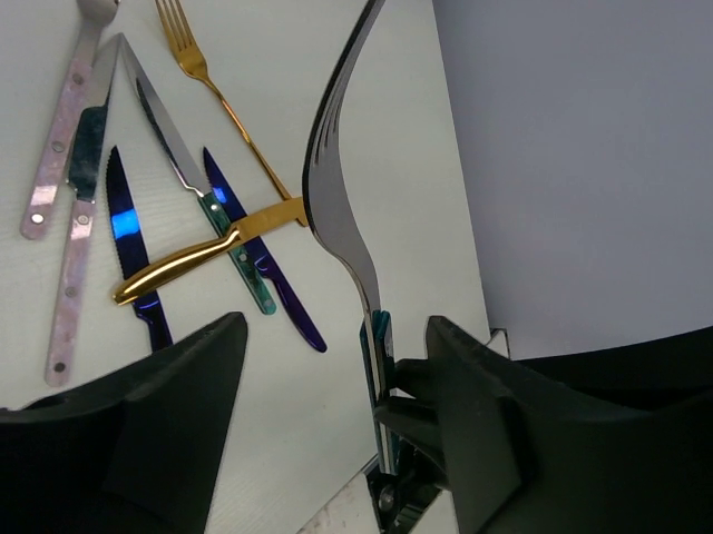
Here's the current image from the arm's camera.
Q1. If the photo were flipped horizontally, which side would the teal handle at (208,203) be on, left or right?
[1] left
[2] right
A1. 2

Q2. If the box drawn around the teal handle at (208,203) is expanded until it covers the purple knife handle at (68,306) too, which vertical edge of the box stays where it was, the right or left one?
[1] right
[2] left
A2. 1

